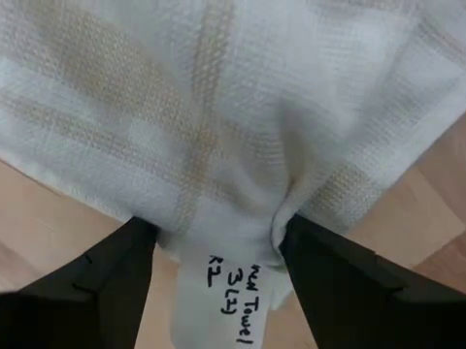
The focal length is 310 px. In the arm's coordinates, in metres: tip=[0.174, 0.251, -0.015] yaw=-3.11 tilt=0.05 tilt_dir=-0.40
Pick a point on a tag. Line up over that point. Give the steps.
Tag: pixel (224, 287)
Where the gripper would land: (220, 227)
Gap right in the image ~ 0.002 m
Gap up in the image ~ -0.022 m
Image right, in the arm's axes = (cos(yaw), sin(yaw)) = (cos(-3.11), sin(-3.11)) = (-1.000, -0.032)
Image up, in the arm's axes = (-sin(yaw), cos(yaw)) = (0.032, -1.000)
Move = gap right * image right + gap up * image up = 0.002 * (-1.000, -0.032) + (-0.022) * (0.032, -1.000) = (-0.003, 0.022) m
Target = tip + move = (0.174, 0.251) + (-0.003, 0.022) = (0.171, 0.273) m
Length of the move = sqrt((-0.003)**2 + 0.022**2) = 0.022 m
Lined up already (within 0.02 m)? 0.022 >= 0.02, so no
